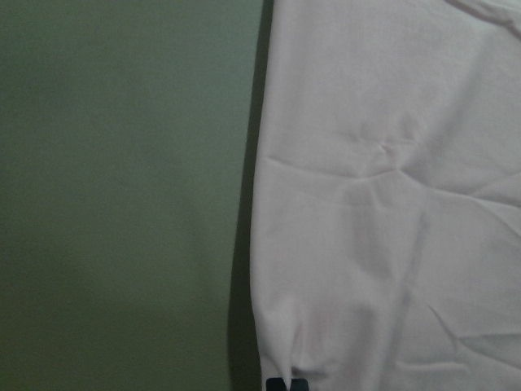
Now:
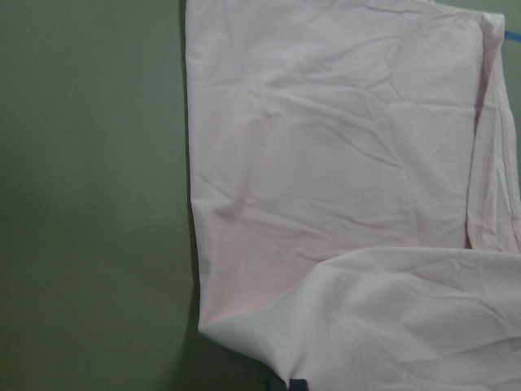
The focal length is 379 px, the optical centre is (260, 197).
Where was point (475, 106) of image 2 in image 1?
out of view
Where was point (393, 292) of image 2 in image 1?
out of view
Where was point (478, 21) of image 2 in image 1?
out of view
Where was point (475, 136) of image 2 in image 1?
out of view
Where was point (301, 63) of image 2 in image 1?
out of view
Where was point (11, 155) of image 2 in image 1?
out of view
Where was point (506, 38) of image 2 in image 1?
out of view
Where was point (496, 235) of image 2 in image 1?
out of view
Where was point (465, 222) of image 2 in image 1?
out of view
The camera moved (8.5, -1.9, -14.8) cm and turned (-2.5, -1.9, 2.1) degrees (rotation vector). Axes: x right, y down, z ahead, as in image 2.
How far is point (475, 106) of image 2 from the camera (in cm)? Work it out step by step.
In image 1: out of view, so can't triangulate
Estimated depth ≈ 40.8 cm
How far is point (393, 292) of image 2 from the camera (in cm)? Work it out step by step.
In image 1: out of view, so can't triangulate
Estimated depth ≈ 32.4 cm
